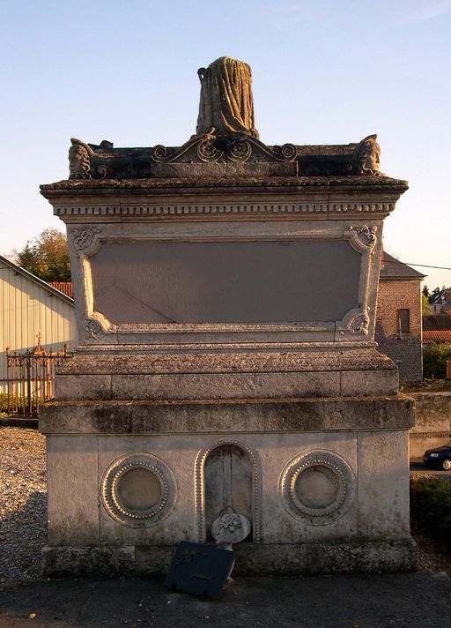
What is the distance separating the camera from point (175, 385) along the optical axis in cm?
615

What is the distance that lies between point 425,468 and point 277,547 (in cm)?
1524

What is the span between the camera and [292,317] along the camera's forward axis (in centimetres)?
638

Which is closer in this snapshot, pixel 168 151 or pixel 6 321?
pixel 168 151

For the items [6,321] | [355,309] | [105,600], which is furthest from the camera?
[6,321]

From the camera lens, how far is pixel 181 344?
6293mm

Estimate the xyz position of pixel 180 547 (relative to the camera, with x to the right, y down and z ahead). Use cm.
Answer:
(-43, 220, 582)

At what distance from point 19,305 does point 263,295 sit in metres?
19.3

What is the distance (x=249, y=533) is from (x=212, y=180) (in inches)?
139

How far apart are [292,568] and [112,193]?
4068 millimetres

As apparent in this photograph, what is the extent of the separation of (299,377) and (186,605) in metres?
2.34

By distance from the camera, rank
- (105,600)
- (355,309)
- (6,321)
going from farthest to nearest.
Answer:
1. (6,321)
2. (355,309)
3. (105,600)

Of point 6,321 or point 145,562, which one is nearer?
point 145,562

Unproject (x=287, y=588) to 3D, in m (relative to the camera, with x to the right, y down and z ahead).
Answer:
(0.57, 2.51, 5.63)

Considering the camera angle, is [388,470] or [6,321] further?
[6,321]

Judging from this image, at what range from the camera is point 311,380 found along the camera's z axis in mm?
6184

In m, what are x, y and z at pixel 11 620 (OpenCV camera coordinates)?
(-1.77, 2.53, 5.08)

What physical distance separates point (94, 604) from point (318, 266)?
381 cm

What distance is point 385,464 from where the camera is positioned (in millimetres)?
6102

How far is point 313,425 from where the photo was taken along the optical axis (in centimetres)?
603

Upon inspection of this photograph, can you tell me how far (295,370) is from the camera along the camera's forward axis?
244 inches

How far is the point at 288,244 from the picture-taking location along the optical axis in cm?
636

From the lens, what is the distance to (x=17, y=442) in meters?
15.0
